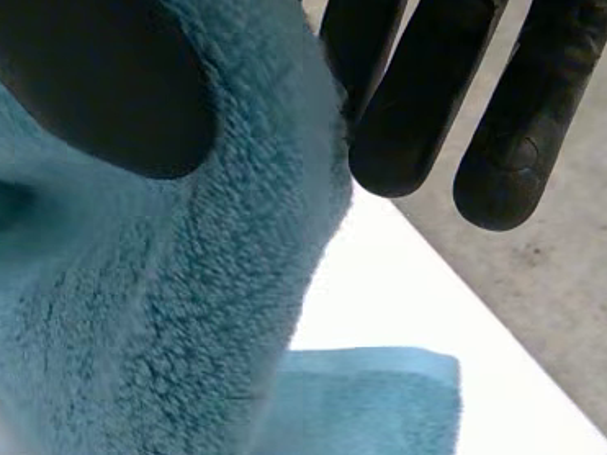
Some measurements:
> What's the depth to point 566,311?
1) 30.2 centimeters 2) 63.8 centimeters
2
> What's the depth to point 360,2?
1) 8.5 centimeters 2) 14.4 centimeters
2
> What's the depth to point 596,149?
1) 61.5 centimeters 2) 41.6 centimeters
1
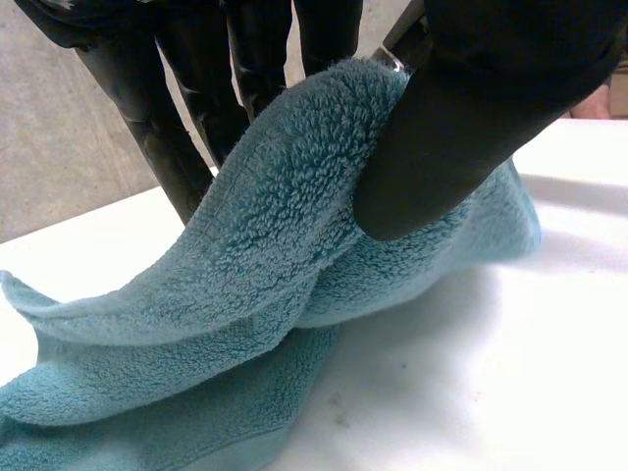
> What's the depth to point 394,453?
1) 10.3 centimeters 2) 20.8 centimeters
2
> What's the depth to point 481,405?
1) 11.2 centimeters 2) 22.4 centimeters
2
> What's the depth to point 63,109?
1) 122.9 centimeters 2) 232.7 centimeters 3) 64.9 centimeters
3
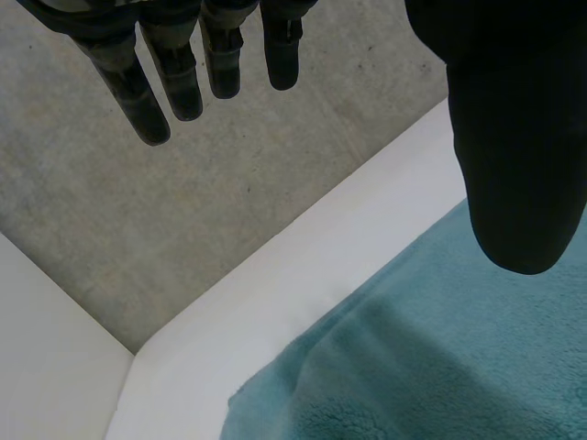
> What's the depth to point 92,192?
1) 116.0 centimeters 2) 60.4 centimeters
2
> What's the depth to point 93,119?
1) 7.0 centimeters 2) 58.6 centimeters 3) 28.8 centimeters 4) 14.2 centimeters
2
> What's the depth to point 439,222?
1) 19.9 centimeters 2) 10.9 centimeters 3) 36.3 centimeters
3
